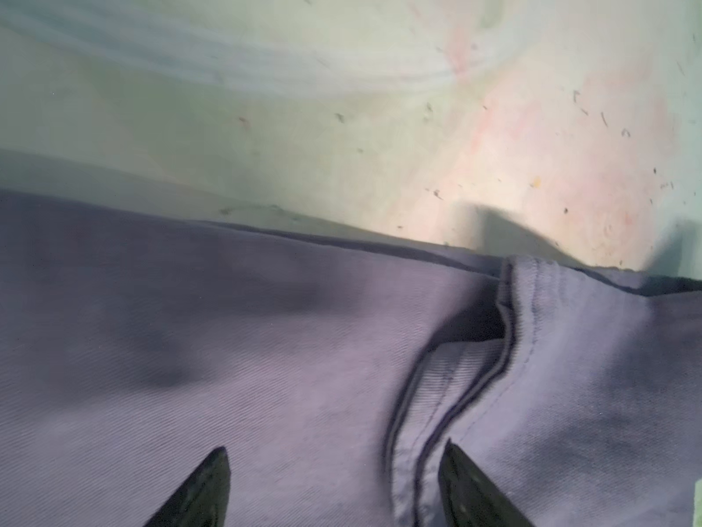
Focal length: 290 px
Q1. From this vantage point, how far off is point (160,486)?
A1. 0.116 meters

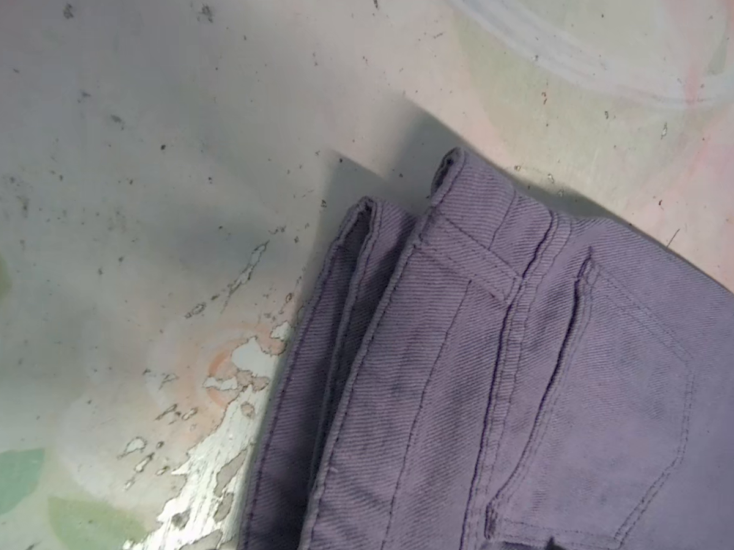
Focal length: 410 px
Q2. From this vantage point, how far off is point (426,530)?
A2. 0.150 meters

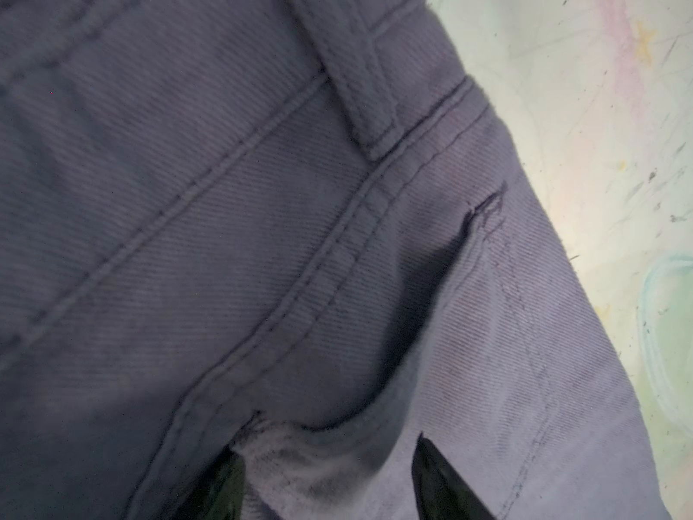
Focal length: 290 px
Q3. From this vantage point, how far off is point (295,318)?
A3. 0.085 meters

